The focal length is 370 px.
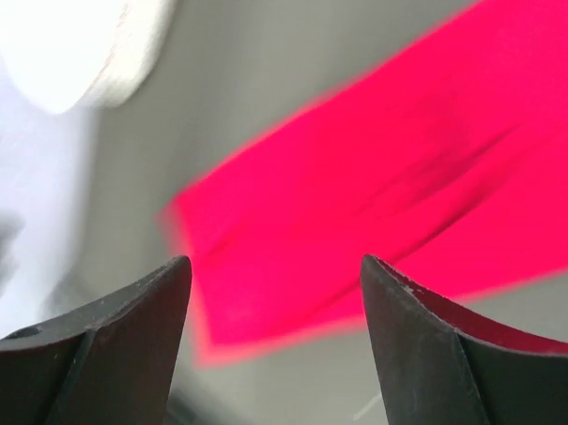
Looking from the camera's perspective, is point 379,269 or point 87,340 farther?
point 379,269

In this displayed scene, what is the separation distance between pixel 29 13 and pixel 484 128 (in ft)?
2.034

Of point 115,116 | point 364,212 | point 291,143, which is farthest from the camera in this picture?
point 115,116

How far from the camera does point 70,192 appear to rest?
2.011 ft

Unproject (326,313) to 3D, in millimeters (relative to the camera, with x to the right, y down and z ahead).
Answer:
(40, 95, 346)

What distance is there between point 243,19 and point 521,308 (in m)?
0.382

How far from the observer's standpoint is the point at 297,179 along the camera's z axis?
1.182 feet

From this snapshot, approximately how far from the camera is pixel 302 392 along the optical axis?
1.223ft

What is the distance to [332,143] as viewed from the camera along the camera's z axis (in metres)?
0.340

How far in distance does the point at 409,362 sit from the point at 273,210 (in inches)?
11.28

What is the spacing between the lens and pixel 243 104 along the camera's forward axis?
0.404 metres

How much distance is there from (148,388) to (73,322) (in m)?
0.032

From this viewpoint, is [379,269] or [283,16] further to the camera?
[283,16]

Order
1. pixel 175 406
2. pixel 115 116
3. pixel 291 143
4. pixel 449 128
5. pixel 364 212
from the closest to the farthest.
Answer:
pixel 449 128, pixel 364 212, pixel 291 143, pixel 175 406, pixel 115 116

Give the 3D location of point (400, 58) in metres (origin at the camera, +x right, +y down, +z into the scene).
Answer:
(0.097, -0.128, 0.304)

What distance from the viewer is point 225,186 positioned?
0.412 meters

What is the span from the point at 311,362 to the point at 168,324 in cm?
28.3

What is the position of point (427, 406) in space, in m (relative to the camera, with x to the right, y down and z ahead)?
(0.033, 0.044, 0.083)

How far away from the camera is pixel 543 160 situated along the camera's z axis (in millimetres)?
251

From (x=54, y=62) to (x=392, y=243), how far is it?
53.1cm

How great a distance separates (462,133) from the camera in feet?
0.909

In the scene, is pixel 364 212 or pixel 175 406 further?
pixel 175 406

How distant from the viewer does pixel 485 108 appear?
26.8 centimetres
